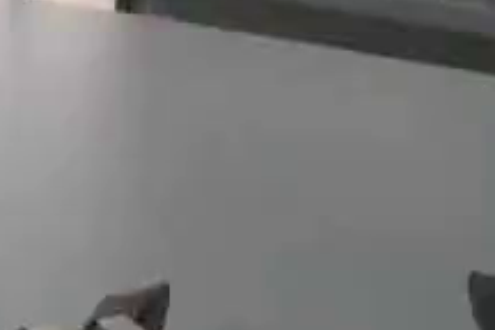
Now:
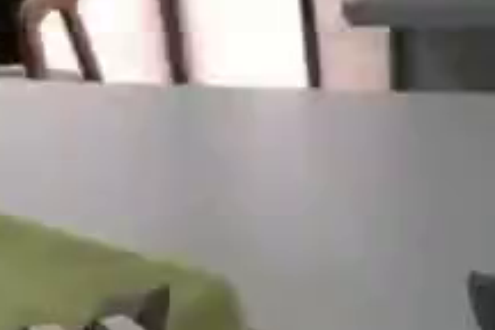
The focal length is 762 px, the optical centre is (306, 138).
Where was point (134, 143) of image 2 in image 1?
out of view
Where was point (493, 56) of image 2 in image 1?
[212, 23]
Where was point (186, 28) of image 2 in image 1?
out of view
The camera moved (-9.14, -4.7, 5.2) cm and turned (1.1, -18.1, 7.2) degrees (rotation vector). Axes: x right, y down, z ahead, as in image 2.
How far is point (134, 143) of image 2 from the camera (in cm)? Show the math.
In image 1: out of view, so can't triangulate
Depth by eye: about 54.8 cm
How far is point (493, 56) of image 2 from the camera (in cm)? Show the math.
In image 1: (212, 23)
Lens distortion: small
Without the rotation = (212, 23) rotated by (-1.1, 18.1, -7.2) degrees = (441, 35)
Disparity in x = 441 - 493 = -52 px
Pixels from centre = 441 - 306 = 135 px
Depth = (focal length * move right - pixels from centre * move ahead) / disparity = (762 * (-9.14) - 135 * 5.2) / (-52) = (-6964.68 - 702) / (-52) = -7666.68 / (-52) = 147.4 cm
